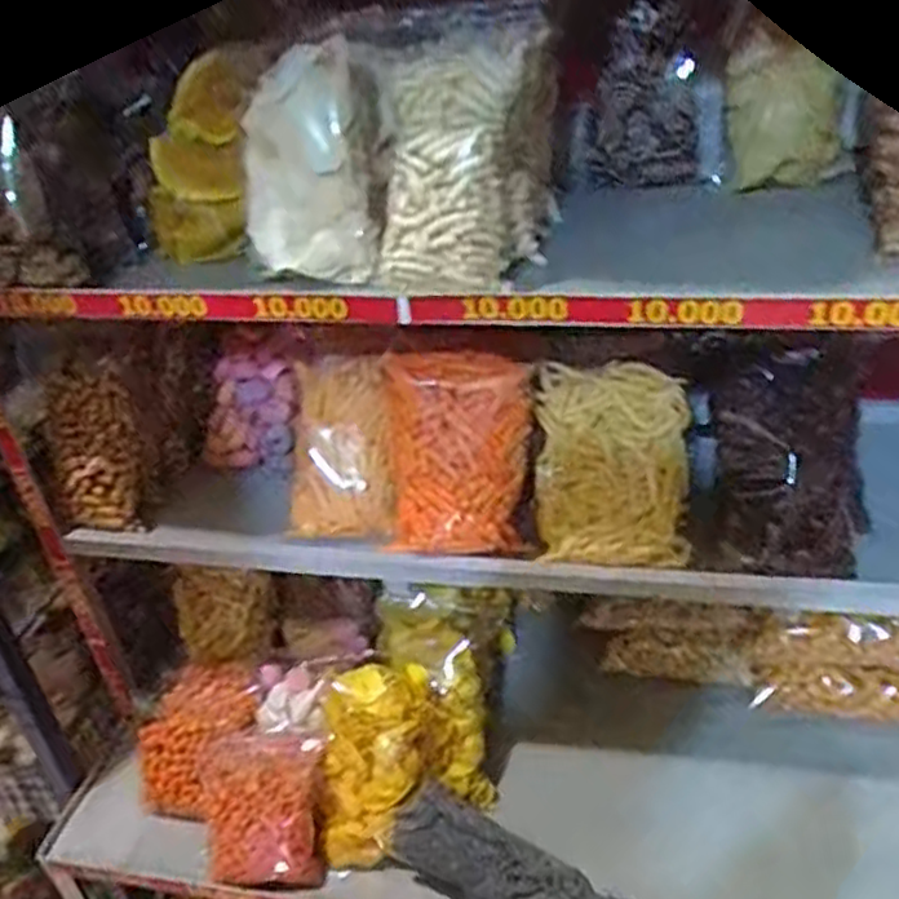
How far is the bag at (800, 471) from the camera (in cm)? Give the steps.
Opposite edges: (789, 338), (789, 576)
Actual size ≈ 24.1 cm
Size in the image = 576 - 338 = 238 px
Focal length ≈ 840 px
Depth = focal length * actual size / size in the image = 840 * 24.1 / 238 = 85.1 cm
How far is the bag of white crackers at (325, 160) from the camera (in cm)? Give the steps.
Opposite edges: (333, 35), (332, 283)
Actual size ≈ 20.6 cm
Size in the image = sqrt((333 - 332)^2 + (283 - 35)^2) = 248 px
Depth = focal length * actual size / size in the image = 840 * 20.6 / 248 = 69.8 cm
